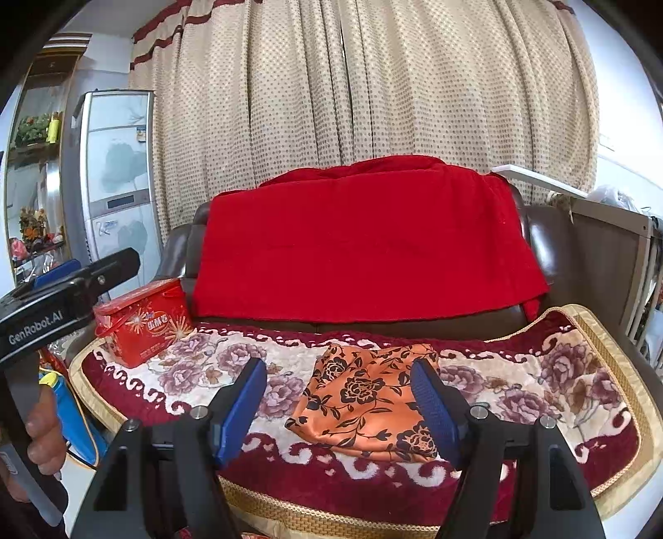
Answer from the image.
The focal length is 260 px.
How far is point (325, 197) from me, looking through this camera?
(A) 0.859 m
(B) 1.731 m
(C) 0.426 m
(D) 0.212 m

A

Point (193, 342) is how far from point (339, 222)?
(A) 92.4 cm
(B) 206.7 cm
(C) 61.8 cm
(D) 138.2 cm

C

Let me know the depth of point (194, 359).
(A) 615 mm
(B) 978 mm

A

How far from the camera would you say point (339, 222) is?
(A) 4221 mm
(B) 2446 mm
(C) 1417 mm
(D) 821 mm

D

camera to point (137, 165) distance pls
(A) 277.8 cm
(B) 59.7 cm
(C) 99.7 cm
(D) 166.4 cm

C

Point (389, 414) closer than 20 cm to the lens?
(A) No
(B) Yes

A

